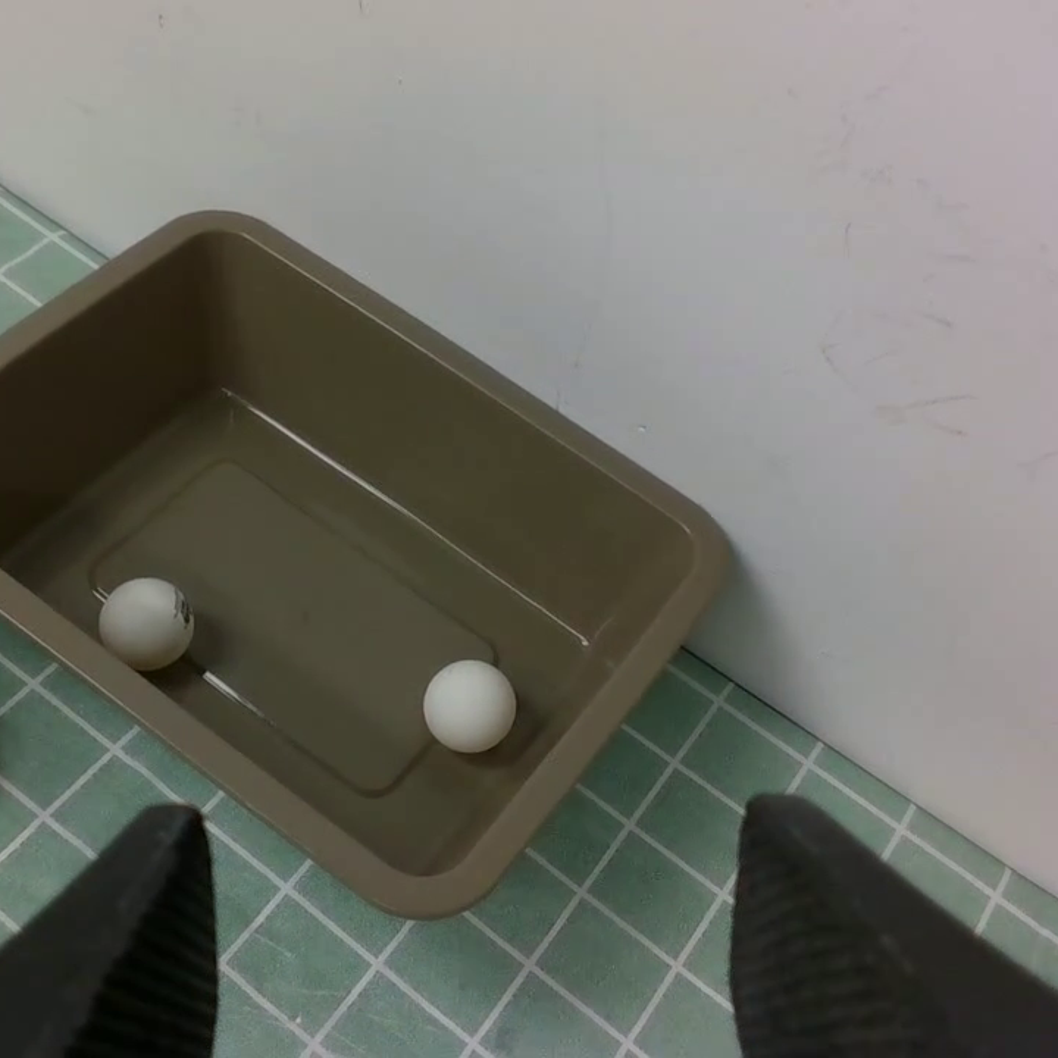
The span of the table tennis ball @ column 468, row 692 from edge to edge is 4 centimetres.
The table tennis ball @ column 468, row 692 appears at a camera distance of 57 centimetres.
